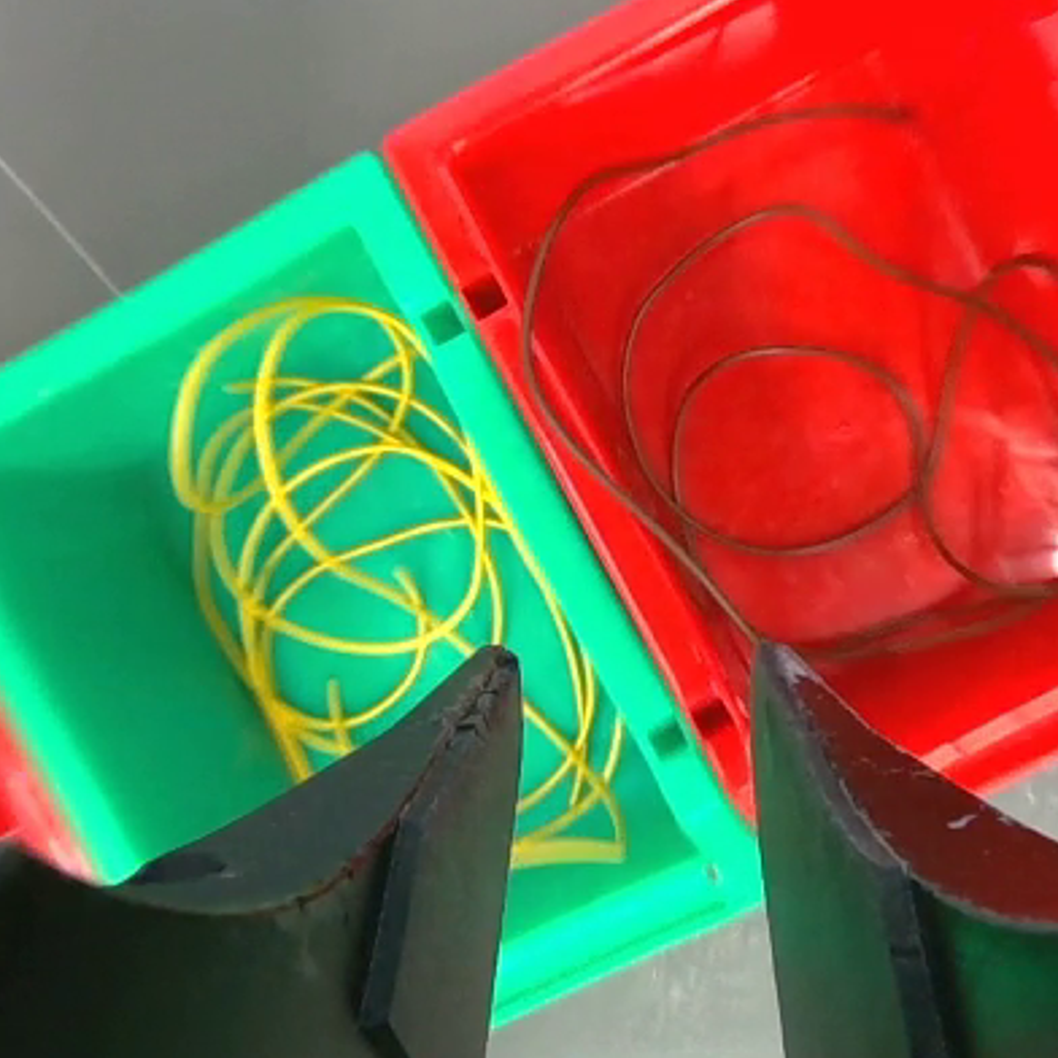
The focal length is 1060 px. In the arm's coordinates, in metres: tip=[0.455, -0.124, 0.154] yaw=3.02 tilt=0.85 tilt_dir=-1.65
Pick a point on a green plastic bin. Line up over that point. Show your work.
Green plastic bin: at (25, 487)
Going straight down, the gripper lands at: (648, 631)
Error right in the image ≈ -0.139 m
Error up in the image ≈ 0.028 m
Image right, in the arm's axes = (cos(yaw), sin(yaw)) = (cos(3.02), sin(3.02)) = (-0.993, 0.121)
Image up, in the arm's axes = (-sin(yaw), cos(yaw)) = (-0.121, -0.993)
Move = error right × image right + error up × image up = -0.139 × (-0.993, 0.121) + 0.028 × (-0.121, -0.993) = (0.135, -0.045) m
Goal = tip + move = (0.455, -0.124) + (0.135, -0.045) = (0.590, -0.169) m
Length of the move = √(0.135² + (-0.045)²) = 0.142 m
Lined up to begin with (within 0.02 m)? 0.142 ≥ 0.02, so no
